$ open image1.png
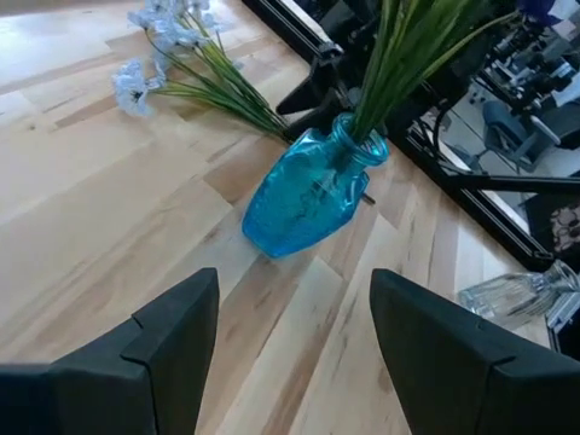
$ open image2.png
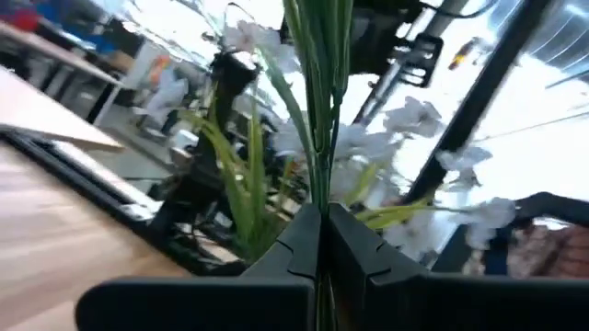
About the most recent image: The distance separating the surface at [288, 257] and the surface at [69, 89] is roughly 4028 millimeters.
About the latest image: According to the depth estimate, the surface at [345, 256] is 75 millimeters from the camera.
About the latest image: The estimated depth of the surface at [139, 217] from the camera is 563 millimeters.
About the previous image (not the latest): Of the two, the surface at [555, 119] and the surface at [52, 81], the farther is the surface at [555, 119].
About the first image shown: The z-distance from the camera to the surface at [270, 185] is 297 millimeters.
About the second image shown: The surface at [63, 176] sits 575 millimeters from the camera.
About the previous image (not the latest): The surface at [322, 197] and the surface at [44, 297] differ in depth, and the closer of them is the surface at [44, 297].
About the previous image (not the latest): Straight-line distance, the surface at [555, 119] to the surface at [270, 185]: 3361 millimeters.
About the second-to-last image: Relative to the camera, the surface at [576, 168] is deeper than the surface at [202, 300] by 2958 millimeters.
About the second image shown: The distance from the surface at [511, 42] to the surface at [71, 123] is 1178 millimeters.
